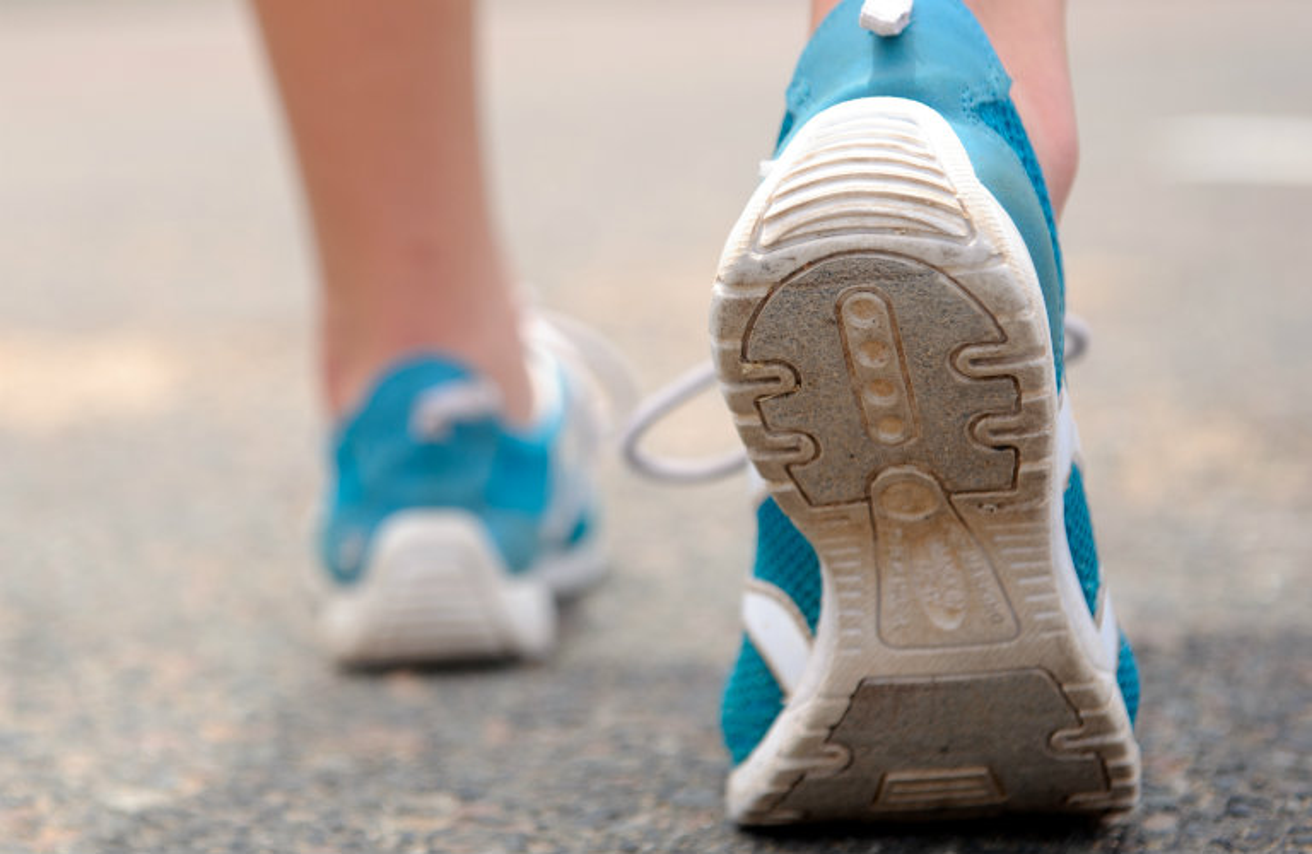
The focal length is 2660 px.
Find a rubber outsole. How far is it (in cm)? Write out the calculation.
Location: (913, 489)
Edge pixels: (846, 105), (969, 812)
Apparent size = sqrt((969 - 846)^2 + (812 - 105)^2) = 718 px
Actual size: about 17.3 cm
Depth = focal length * actual size / apparent size = 2660 * 17.3 / 718 = 64.1 cm
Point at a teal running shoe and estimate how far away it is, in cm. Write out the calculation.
Location: (458, 516)
Edge pixels: (359, 663), (568, 349)
Apparent size = sqrt((568 - 359)^2 + (663 - 349)^2) = 377 px
Actual size: about 12.7 cm
Depth = focal length * actual size / apparent size = 2660 * 12.7 / 377 = 89.6 cm
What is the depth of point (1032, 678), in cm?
65.8
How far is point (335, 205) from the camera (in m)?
0.883
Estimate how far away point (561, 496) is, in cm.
93.2
